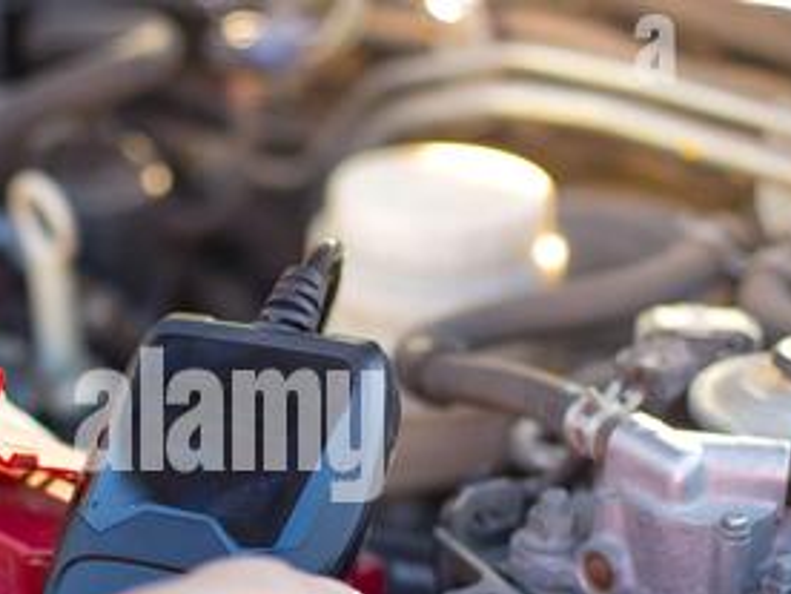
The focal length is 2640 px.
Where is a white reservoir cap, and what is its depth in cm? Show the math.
Location: (437, 233)
Edges: (319, 233), (554, 208)
Size in the image = √((554 - 319)² + (233 - 208)²) = 236 px
True size ≈ 9.7 cm
Depth = focal length × true size / size in the image = 2640 × 9.7 / 236 = 108.5 cm
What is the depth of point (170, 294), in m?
1.396
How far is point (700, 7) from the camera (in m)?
1.132
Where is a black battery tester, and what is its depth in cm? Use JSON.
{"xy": [227, 495], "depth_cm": 76.4}
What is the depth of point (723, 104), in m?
1.129
